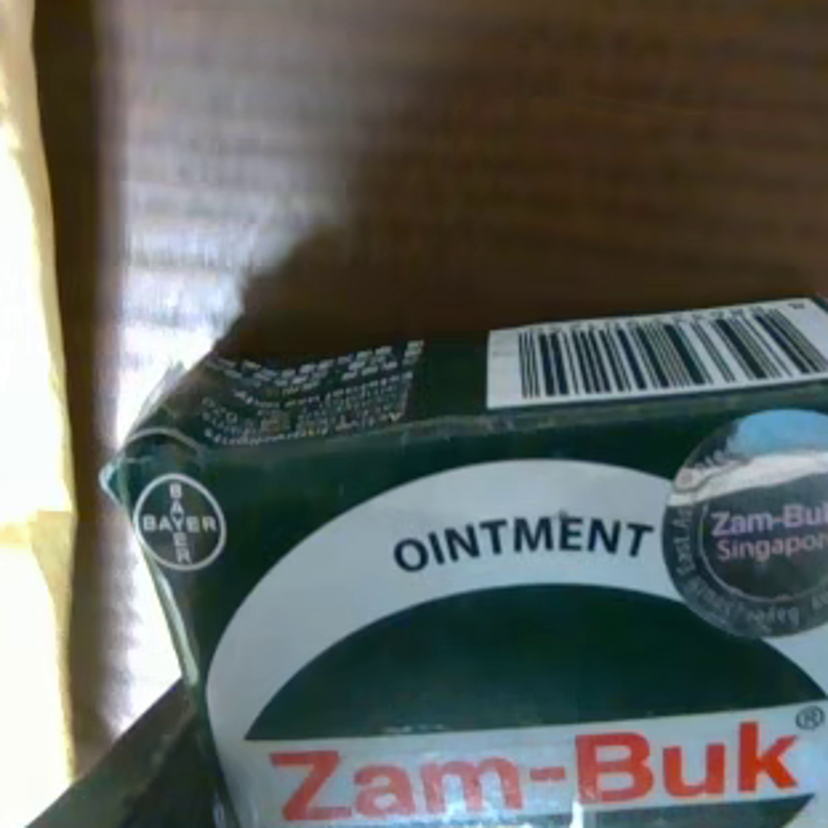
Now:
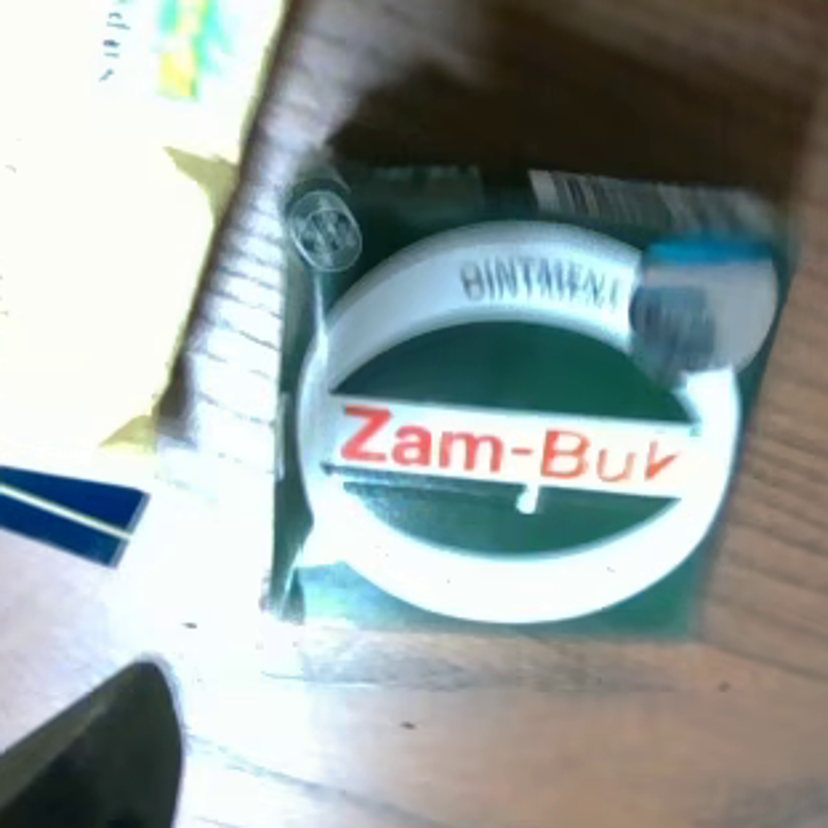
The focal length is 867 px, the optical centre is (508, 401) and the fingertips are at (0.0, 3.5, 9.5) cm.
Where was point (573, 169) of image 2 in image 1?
[556, 312]
